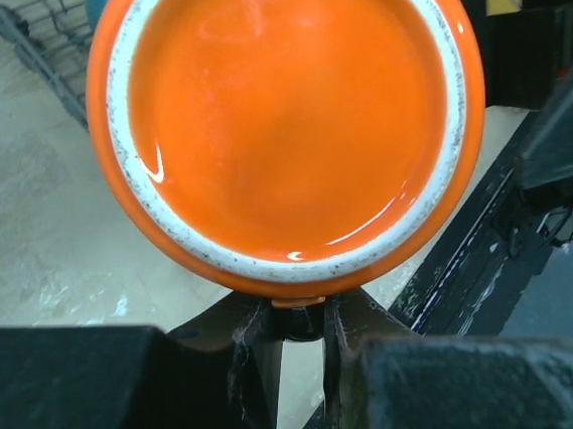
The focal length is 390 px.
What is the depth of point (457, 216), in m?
0.61
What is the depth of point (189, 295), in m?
0.47
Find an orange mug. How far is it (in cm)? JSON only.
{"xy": [285, 94], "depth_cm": 8.0}
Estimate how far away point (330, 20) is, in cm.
7.8
